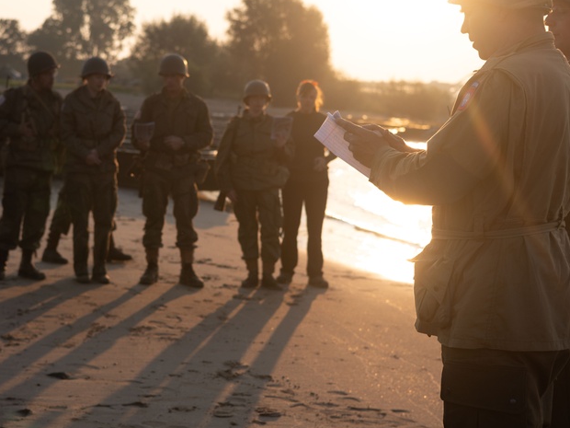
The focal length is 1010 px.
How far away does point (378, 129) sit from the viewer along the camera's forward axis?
11.6ft

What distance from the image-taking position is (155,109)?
421 inches

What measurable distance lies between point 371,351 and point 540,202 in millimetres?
4933

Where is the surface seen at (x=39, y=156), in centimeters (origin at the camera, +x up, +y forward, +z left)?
(59, 1031, 255)

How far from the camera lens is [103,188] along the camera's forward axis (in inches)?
410

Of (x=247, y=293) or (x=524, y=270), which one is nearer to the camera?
(x=524, y=270)

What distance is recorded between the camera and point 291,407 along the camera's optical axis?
20.7 ft

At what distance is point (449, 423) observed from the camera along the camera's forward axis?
3331mm

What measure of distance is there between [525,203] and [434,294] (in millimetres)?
411

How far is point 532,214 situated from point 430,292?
1.35 ft

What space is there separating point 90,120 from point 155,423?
17.1 ft

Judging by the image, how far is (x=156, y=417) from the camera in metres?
5.89

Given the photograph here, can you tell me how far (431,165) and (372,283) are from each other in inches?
341

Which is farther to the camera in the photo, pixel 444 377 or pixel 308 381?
pixel 308 381

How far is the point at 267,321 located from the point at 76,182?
270cm

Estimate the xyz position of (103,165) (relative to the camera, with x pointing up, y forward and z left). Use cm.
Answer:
(51, 1043, 190)

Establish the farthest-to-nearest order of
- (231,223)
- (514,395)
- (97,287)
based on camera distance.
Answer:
(231,223) > (97,287) > (514,395)

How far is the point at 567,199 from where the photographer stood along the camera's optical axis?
3460mm

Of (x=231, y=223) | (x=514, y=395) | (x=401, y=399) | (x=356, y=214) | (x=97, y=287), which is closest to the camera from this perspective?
(x=514, y=395)

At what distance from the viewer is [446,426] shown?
3.35m

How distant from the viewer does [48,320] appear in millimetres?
8544

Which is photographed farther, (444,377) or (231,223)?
(231,223)

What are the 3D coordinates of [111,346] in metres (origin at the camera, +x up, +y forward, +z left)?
(-1.03, 7.74, 1.34)
